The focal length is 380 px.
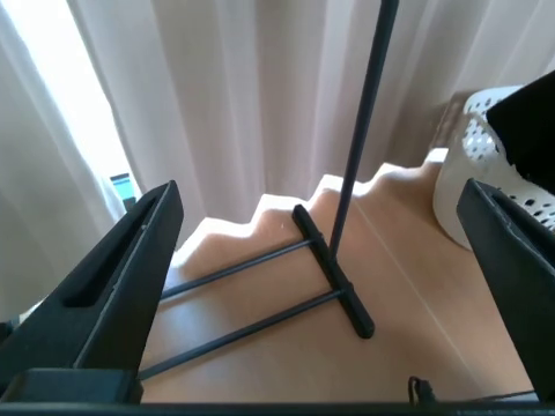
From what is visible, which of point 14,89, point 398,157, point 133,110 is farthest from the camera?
point 398,157

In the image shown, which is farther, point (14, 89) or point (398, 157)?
point (398, 157)

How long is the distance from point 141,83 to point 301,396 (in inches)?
27.30

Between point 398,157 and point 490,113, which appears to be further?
point 398,157

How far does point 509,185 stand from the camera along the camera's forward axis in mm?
783

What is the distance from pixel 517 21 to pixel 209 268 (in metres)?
0.979

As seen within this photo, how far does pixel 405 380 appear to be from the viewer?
82.9cm

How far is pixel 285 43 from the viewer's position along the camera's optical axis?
0.719m

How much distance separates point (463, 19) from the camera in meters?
0.808

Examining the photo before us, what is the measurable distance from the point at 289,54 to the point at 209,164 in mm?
298

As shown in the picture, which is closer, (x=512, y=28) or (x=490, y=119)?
(x=490, y=119)

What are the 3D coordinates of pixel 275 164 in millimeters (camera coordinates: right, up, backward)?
(-4, 114, -1001)

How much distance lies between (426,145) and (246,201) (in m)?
0.563

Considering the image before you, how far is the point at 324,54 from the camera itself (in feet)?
2.393

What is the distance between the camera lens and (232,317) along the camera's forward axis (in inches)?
36.13

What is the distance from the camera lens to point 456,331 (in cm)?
89.7

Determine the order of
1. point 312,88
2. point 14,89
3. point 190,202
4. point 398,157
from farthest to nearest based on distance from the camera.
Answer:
point 398,157 > point 190,202 > point 312,88 > point 14,89

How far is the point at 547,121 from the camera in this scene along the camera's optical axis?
650mm

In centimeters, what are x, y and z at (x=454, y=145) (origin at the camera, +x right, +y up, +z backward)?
(43.7, 15.6, -91.4)

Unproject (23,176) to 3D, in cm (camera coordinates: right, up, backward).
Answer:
(-45.3, 5.7, -69.3)

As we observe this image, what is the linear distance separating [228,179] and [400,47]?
481mm

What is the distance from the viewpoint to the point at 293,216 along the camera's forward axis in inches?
43.36

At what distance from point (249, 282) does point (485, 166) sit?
2.040ft
